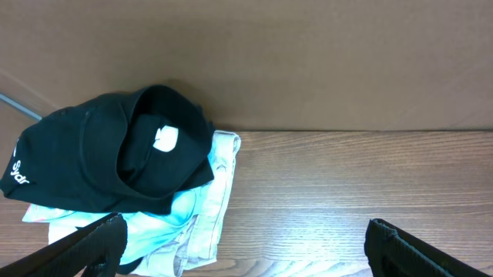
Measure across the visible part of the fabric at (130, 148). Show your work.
Physical size: about 23.1 cm
Endpoints: (16, 145), (209, 151)
Size in the image = sqrt((209 - 16)^2 + (151 - 145)^2) = 193 px
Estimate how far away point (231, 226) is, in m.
0.459
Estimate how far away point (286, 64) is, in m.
0.337
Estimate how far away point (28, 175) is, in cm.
28.7
